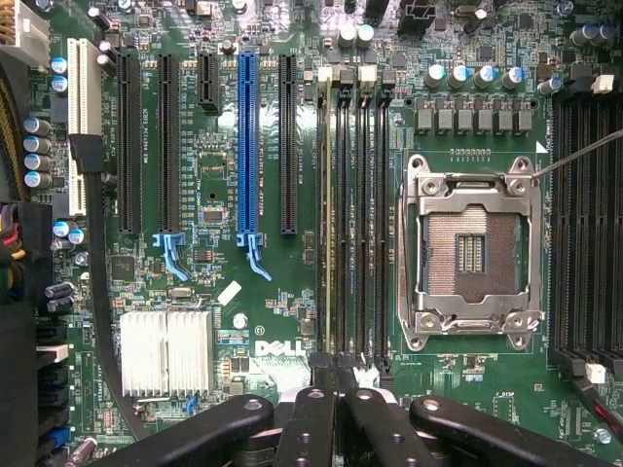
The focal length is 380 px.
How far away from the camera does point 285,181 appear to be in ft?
0.65

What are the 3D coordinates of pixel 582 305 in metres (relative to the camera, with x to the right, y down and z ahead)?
(0.145, 0.036, 0.202)

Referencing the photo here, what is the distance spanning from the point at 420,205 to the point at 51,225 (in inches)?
7.55

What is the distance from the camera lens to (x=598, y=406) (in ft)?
0.60

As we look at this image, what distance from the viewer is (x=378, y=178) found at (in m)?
0.20

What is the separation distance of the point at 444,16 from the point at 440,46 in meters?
0.02

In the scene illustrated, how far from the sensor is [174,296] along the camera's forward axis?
20.0cm

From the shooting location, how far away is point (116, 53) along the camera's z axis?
0.631 ft

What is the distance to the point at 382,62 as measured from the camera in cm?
20.1

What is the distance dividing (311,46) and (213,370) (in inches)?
7.01

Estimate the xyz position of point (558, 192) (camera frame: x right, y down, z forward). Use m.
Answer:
(0.130, -0.024, 0.198)

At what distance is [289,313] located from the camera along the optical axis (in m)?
0.20

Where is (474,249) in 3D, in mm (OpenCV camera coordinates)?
(87, 6, 201)

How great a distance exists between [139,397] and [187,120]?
14.7 centimetres

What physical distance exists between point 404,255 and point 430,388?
0.07m

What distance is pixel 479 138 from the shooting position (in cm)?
20.2

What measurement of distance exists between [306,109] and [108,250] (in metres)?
0.13

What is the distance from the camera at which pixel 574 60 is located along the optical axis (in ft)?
0.66
